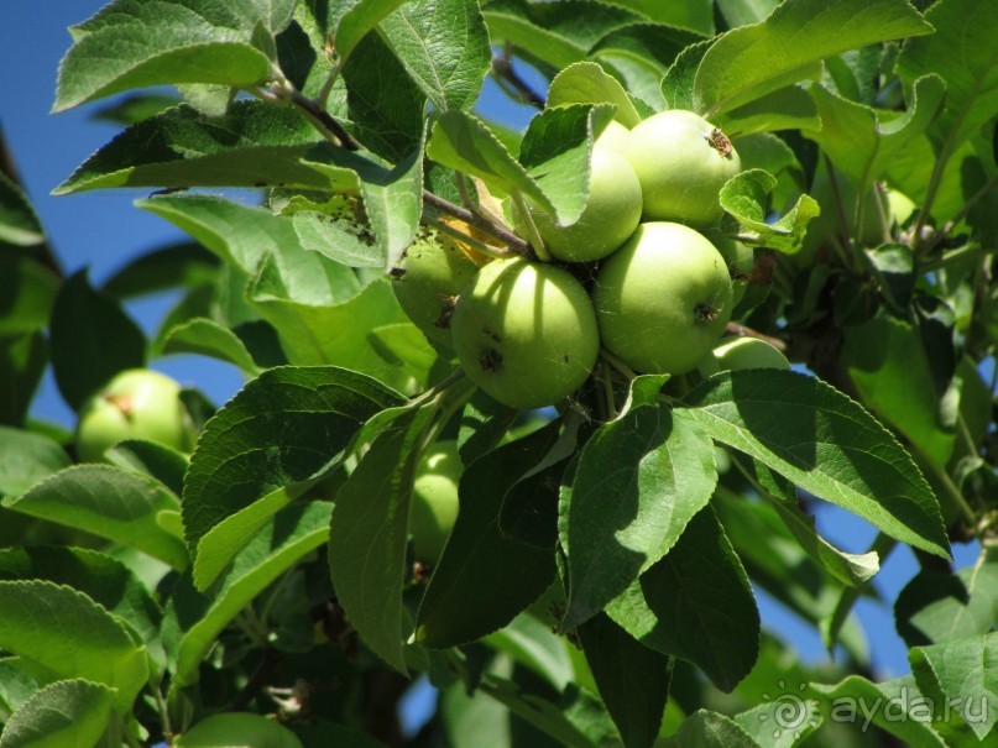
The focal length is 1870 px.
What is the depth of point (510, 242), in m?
0.54
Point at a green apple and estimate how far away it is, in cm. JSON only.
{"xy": [663, 299], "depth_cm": 53.1}
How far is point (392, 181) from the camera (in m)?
0.50
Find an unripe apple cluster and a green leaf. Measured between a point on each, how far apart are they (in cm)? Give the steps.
Unripe apple cluster: pixel (594, 271), depth ≈ 54.9 cm
Green leaf: pixel (208, 153), depth ≈ 52.8 cm
Gap in the image plane ≈ 11.5 cm
Depth gap = 54.9 - 52.8 = 2.1 cm
Total distance = sqrt(gap in the image plane^2 + depth gap^2) = sqrt(11.5^2 + 2.1^2) = 11.7 cm
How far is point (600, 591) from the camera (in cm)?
50.0
